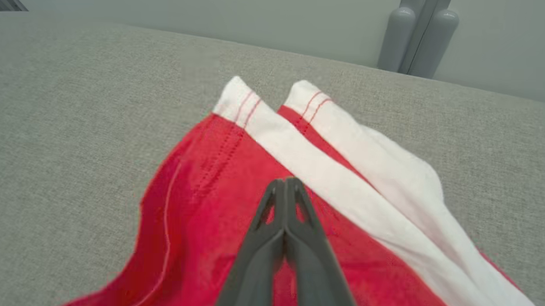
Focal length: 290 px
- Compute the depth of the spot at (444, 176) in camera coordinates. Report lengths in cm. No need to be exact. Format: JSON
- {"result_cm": 18}
